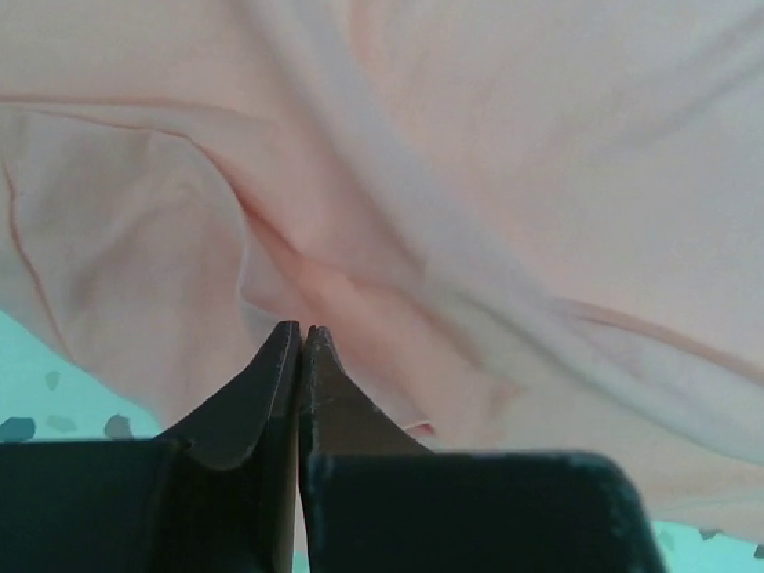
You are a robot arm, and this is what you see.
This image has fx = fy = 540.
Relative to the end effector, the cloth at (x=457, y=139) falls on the right.
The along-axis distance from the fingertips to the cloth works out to 3.4 in.
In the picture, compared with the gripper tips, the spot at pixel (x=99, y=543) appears lower.
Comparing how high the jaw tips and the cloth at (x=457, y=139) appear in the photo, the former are lower.
